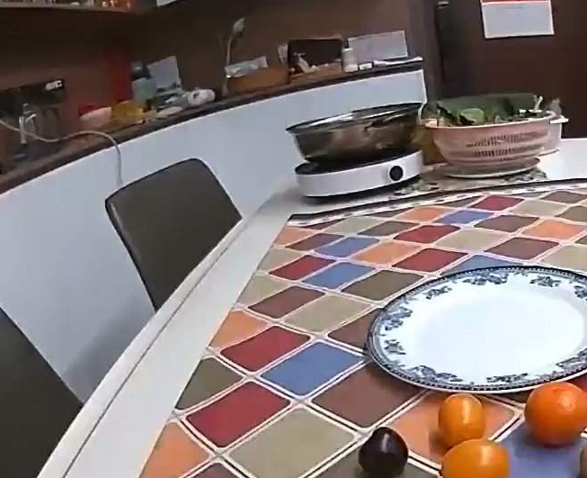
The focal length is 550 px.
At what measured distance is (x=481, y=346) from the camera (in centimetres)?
40.7

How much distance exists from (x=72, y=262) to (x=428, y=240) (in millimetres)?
923

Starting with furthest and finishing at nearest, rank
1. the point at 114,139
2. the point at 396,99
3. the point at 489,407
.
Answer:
the point at 396,99 → the point at 114,139 → the point at 489,407

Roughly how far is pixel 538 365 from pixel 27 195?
1.144 m

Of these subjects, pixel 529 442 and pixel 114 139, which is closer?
pixel 529 442

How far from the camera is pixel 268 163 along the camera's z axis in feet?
7.390

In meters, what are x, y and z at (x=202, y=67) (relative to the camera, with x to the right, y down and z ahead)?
(-0.444, -0.790, 2.443)

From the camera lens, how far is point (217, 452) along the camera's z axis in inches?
14.69

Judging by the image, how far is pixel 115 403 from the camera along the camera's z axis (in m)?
0.493

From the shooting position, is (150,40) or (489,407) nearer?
(489,407)

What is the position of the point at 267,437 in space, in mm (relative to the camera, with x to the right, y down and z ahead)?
(-22, 137, 374)

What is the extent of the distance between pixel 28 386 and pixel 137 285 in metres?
0.722

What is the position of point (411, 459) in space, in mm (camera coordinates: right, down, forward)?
(69, 132, 308)

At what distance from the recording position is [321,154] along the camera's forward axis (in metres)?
1.039

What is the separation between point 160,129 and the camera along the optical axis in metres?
1.850

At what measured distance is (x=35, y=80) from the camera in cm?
180.2

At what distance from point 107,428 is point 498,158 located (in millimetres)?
768

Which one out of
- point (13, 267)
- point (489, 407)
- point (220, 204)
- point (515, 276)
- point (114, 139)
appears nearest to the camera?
point (489, 407)

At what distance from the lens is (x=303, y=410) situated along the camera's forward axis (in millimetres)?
394

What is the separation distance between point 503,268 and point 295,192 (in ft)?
2.427

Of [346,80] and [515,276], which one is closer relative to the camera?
[515,276]

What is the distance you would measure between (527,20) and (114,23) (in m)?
1.795

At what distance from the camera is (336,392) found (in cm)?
40.3
